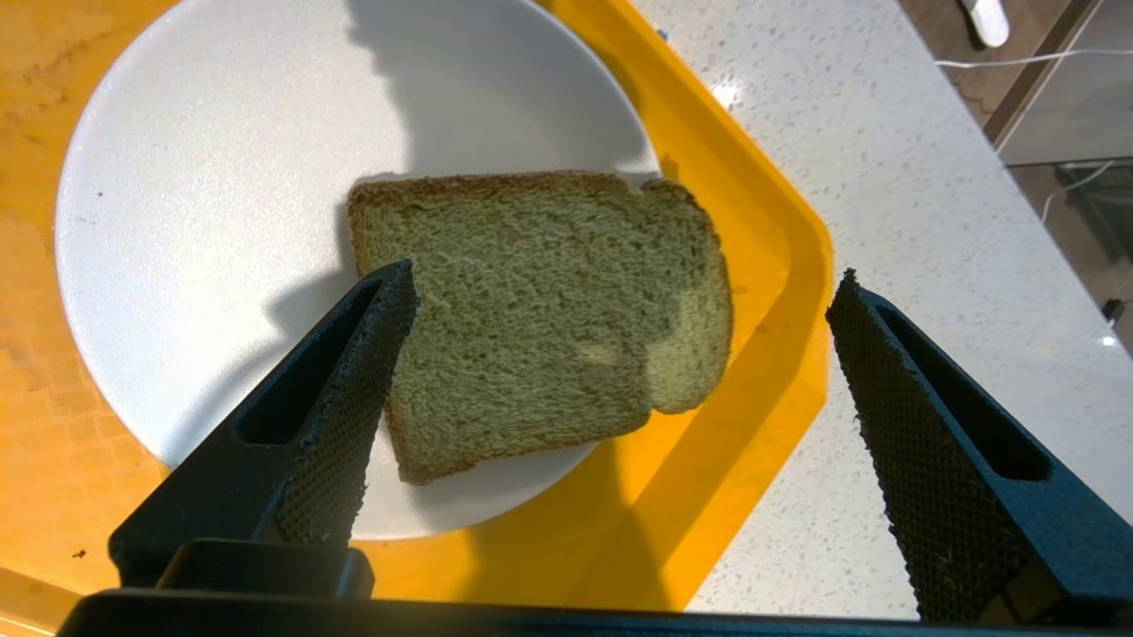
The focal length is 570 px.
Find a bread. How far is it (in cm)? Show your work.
Pixel: (568, 339)
Edge pixels: (521, 174), (576, 444)
Apparent span = sqrt((576 - 521)^2 + (444 - 174)^2) = 276 px
Physical span ≈ 10.1 cm
Depth = focal length * physical span / apparent span = 570 * 10.1 / 276 = 20.9 cm
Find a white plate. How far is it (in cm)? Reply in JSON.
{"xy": [269, 98], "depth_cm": 17.8}
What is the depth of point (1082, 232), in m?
1.663
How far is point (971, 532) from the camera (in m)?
0.079
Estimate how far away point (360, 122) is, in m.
0.191
